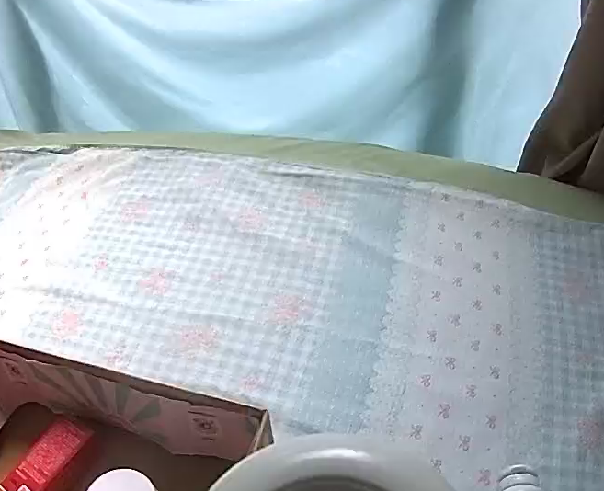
Estimate the distance that separates the point at 466,390 and the point at 56,452.
[a] 41 cm
[b] 84 cm
[c] 176 cm
Answer:
a
how far away is the point at 212,10 from the point at 177,409
[a] 81 cm
[b] 174 cm
Answer:
a
Distance from the point at 569,76 to the point at 564,135?
[a] 10 cm
[b] 5 cm
Answer:
a
depth from camera for the point at 5,308
[a] 66 cm
[b] 318 cm
[c] 145 cm
[d] 30 cm
Answer:
a
Is the point at 212,10 nearer to the point the photo was taken from than the point at 569,76?
[a] No
[b] Yes
Answer:
a
